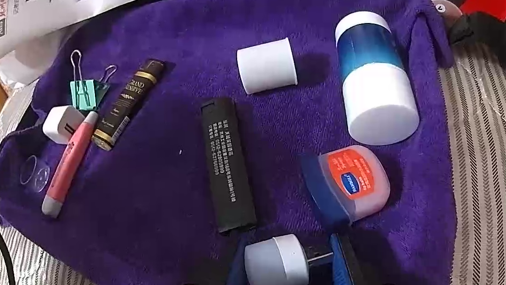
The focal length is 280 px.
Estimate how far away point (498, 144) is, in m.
0.139
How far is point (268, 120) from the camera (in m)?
0.161
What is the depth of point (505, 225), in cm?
11.8
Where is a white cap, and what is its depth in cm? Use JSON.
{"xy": [266, 66], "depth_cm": 15.1}
